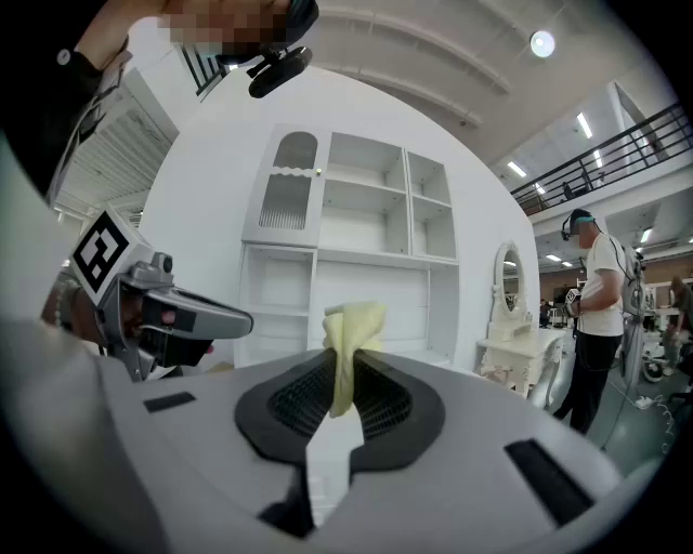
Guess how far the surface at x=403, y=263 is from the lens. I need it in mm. About 811mm.
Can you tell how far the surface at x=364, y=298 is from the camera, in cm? About 90.3cm.
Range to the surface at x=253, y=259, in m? About 0.639m.
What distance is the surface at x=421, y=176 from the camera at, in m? About 0.962m.
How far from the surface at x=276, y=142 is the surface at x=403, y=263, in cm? About 88.4cm.
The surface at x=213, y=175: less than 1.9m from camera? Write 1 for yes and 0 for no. 1
